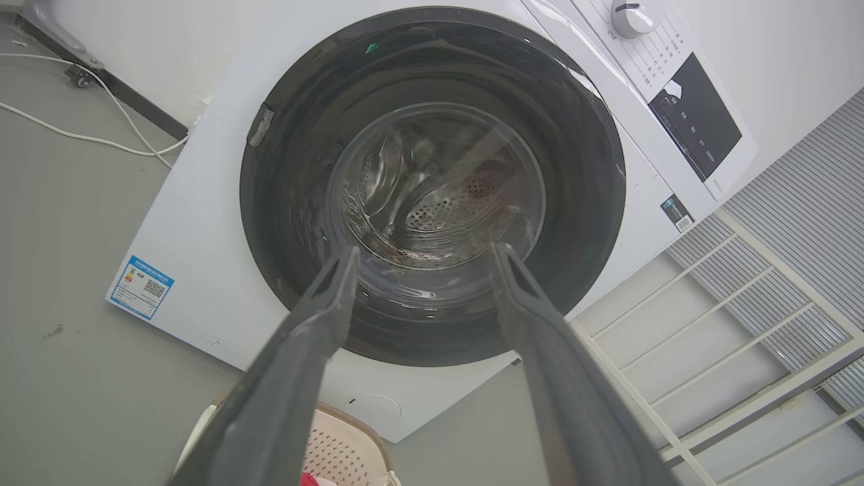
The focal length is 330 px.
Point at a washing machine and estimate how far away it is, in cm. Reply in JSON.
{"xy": [424, 129], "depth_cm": 44.4}
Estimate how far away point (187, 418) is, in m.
0.509
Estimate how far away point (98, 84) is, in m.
0.895
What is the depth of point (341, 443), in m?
0.553
